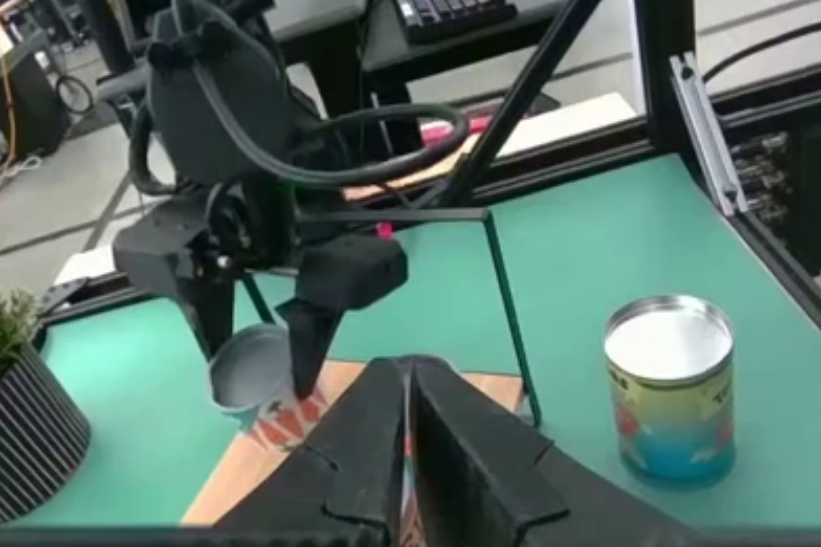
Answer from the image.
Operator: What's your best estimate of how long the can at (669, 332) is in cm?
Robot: 11 cm.
